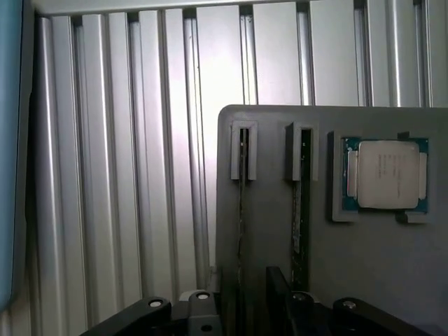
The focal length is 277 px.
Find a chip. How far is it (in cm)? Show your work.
Position in the image: (386, 173)
Endpoints: (344, 173), (426, 175)
Apparent size = sqrt((426 - 344)**2 + (175 - 173)**2) = 82 px
True size ~ 5.1 cm
Distance = focal length * true size / apparent size = 277 * 5.1 / 82 = 17.2 cm
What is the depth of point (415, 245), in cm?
18.1
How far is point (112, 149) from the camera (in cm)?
19.6
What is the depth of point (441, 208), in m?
0.181
